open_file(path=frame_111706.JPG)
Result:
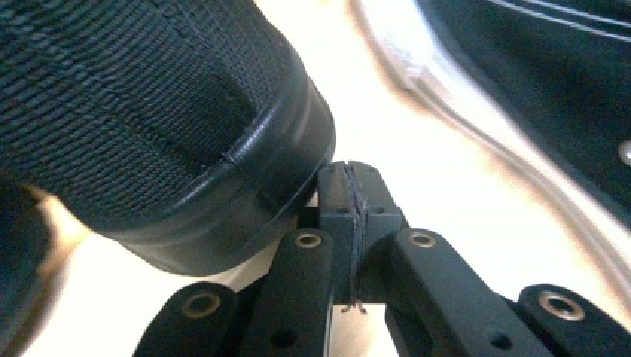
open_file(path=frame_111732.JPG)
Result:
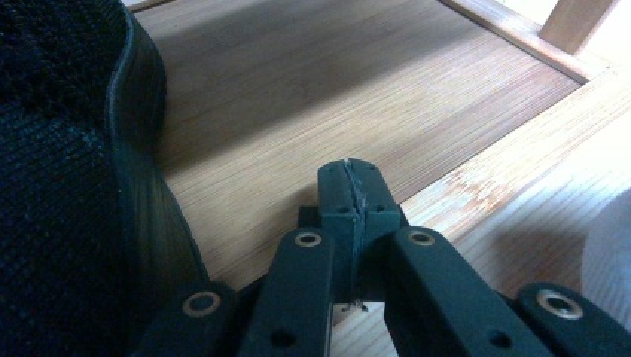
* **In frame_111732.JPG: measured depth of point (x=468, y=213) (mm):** 115
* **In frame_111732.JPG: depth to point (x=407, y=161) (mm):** 131
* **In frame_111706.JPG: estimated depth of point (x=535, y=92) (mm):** 94
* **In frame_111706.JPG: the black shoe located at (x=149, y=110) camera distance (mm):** 71
